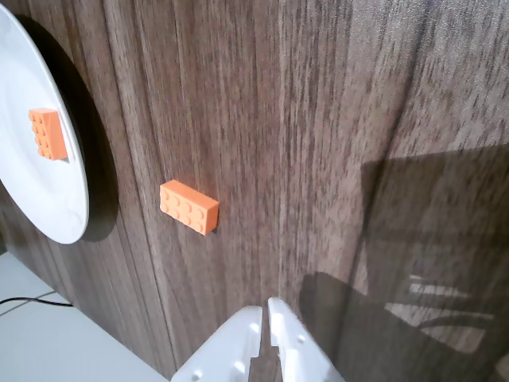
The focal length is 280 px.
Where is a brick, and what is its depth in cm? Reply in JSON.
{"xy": [47, 133], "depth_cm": 19.8}
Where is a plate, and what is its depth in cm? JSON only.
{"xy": [47, 199], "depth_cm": 27.2}
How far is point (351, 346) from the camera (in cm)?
13.7
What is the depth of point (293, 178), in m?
0.121
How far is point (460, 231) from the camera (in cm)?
9.2
